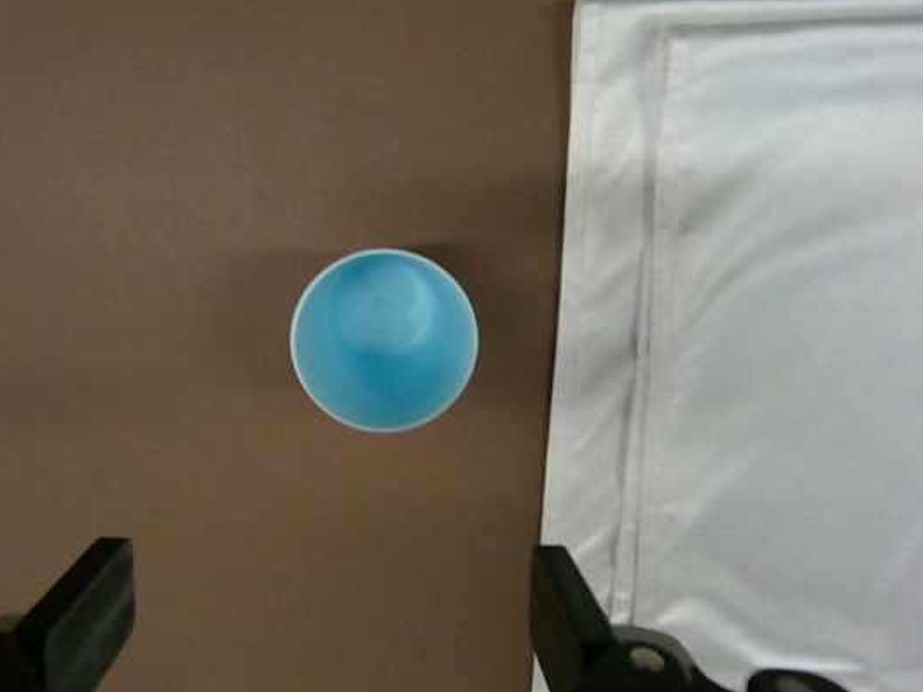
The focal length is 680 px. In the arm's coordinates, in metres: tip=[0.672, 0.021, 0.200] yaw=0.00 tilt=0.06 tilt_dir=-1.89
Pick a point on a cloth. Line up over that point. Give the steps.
Cloth: at (738, 486)
Going straight down, the gripper lands at: (357, 423)
Gap right in the image ≈ 0.204 m
Gap up in the image ≈ -0.063 m
Image right, in the arm's axes = (cos(yaw), sin(yaw)) = (cos(0.00), sin(0.00)) = (1.000, 0.000)
Image up, in the arm's axes = (-sin(yaw), cos(yaw)) = (0.000, 1.000)
Move = gap right × image right + gap up × image up = 0.204 × (1.000, 0.000) + (-0.063) × (0.000, 1.000) = (0.204, -0.063) m
Target = tip + move = (0.672, 0.021) + (0.204, -0.063) = (0.876, -0.042) m
Length of the move = √(0.204² + (-0.063)²) = 0.214 m
Lined up before the move (within 0.02 m)? 0.214 ≥ 0.02, so no
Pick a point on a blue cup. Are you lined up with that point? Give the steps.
Blue cup: at (383, 334)
Going straight down, the gripper lands at: (357, 423)
Gap right in the image ≈ 0.010 m
Gap up in the image ≈ 0.026 m
Image right, in the arm's axes = (cos(yaw), sin(yaw)) = (cos(0.00), sin(0.00)) = (1.000, 0.000)
Image up, in the arm's axes = (-sin(yaw), cos(yaw)) = (0.000, 1.000)
Move = gap right × image right + gap up × image up = 0.010 × (1.000, 0.000) + 0.026 × (0.000, 1.000) = (0.010, 0.026) m
Target = tip + move = (0.672, 0.021) + (0.010, 0.026) = (0.682, 0.047) m
Length of the move = √(0.010² + 0.026²) = 0.028 m
Lined up (within 0.02 m)? 0.028 ≥ 0.02, so no
